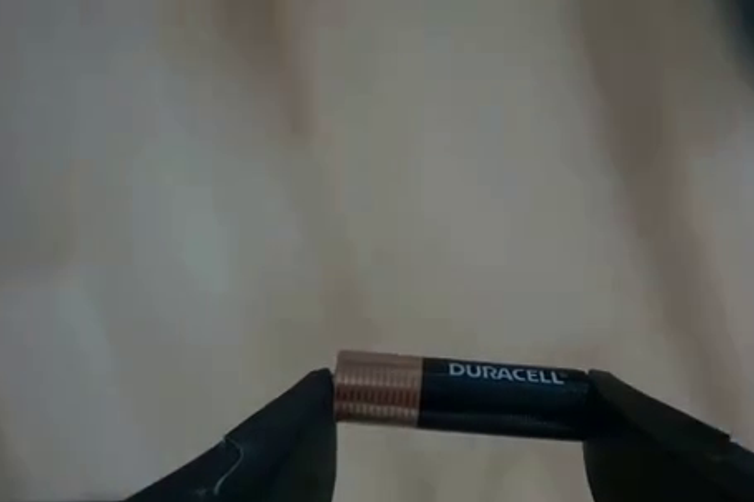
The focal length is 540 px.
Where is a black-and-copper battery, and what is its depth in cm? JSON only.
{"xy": [443, 395], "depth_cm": 9.6}
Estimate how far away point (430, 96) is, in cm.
20.5
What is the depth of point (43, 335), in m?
0.19
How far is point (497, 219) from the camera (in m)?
0.21
